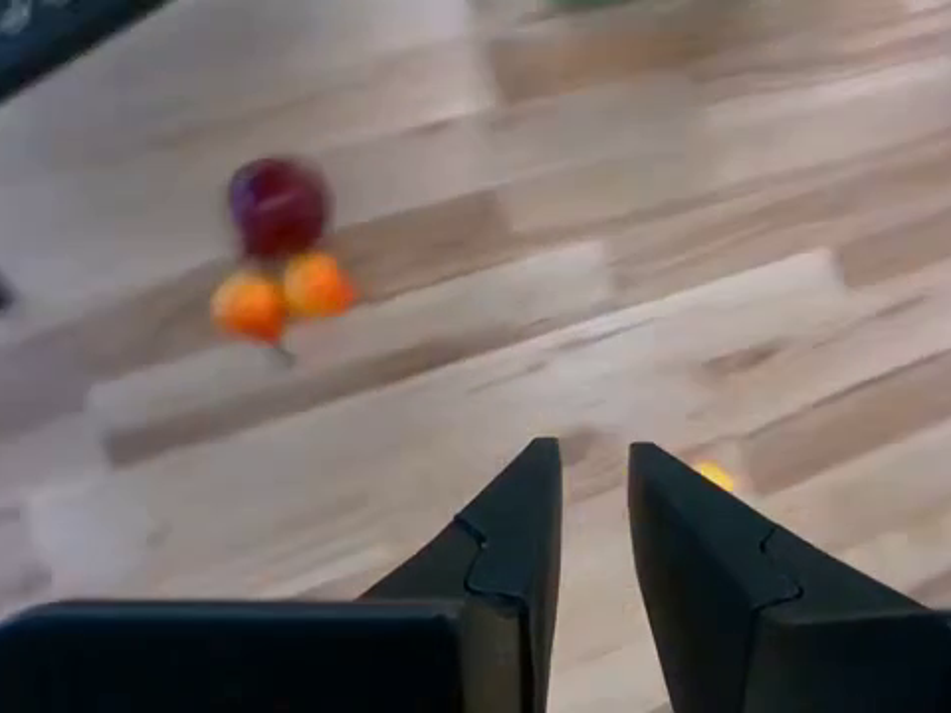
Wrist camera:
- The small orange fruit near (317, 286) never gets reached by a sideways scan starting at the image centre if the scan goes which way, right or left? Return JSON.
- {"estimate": "right"}
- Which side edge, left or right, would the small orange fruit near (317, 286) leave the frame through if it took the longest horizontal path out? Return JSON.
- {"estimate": "right"}
